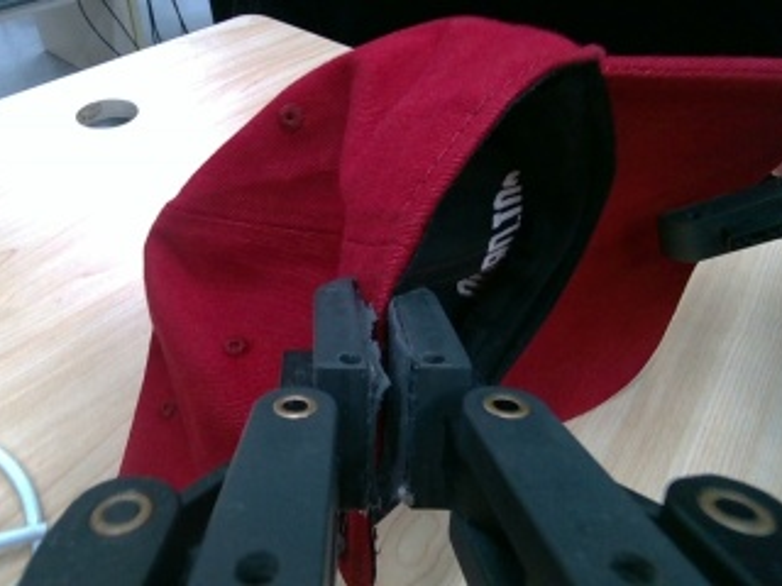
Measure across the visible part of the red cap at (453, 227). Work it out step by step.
Physical size ≈ 21.9 cm
Opposite edges: (145, 284), (768, 170)
Size in the image = √((768 − 145)² + (284 − 170)²) = 633 px
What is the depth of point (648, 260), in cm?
21.1
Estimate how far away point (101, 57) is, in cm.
154.3
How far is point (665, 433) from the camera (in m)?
0.248
